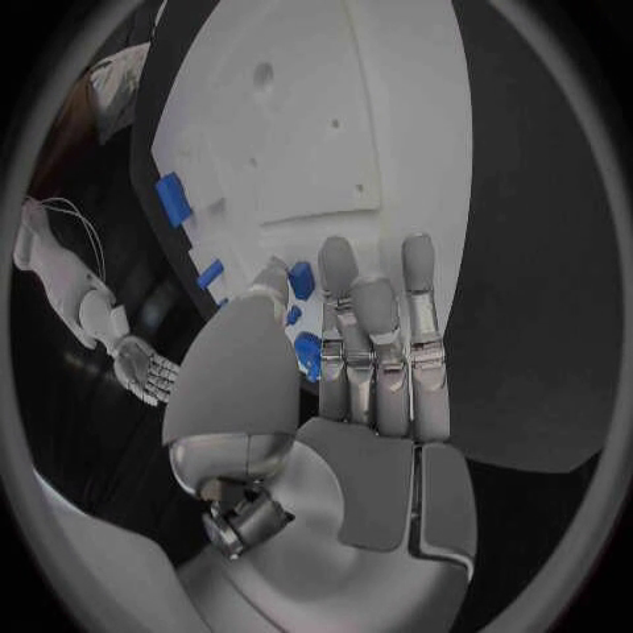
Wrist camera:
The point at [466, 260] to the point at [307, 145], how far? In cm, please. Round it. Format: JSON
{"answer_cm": 11}
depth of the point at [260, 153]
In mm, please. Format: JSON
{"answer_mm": 105}
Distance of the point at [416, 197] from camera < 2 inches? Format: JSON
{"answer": false}
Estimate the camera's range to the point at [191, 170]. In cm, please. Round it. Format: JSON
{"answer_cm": 13}
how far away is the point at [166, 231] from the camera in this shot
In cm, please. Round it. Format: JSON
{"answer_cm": 33}
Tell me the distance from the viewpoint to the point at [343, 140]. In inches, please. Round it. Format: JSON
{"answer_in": 3}
